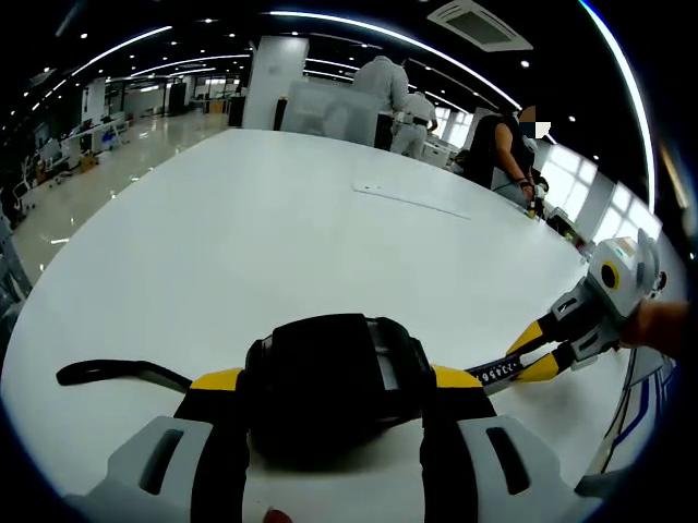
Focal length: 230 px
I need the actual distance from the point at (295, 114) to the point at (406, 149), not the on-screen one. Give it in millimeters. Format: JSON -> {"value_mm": 1959}
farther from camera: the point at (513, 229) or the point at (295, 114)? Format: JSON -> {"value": "point at (295, 114)"}
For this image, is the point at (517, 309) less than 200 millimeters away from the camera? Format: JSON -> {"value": false}
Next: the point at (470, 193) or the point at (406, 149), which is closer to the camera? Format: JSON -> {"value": "point at (470, 193)"}
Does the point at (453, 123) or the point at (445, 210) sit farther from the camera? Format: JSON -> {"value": "point at (453, 123)"}
